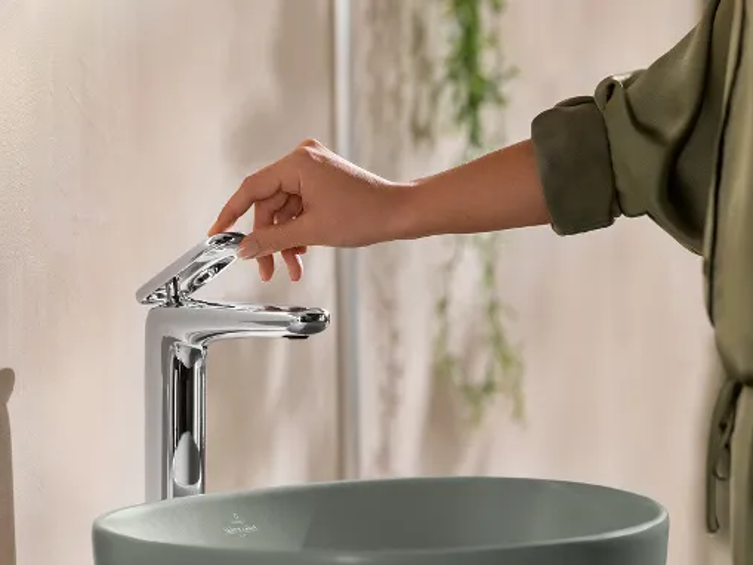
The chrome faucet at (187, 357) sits 2041 millimetres from the camera.
